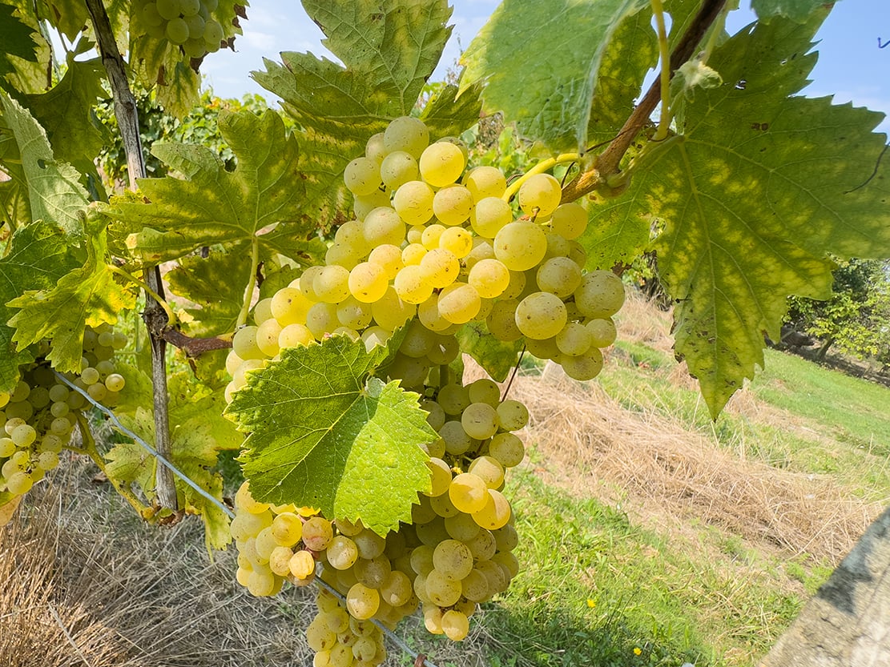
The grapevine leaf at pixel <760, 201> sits 0.289 metres from the camera.
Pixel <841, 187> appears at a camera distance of 0.272 metres.
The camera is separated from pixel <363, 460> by 0.257 metres.
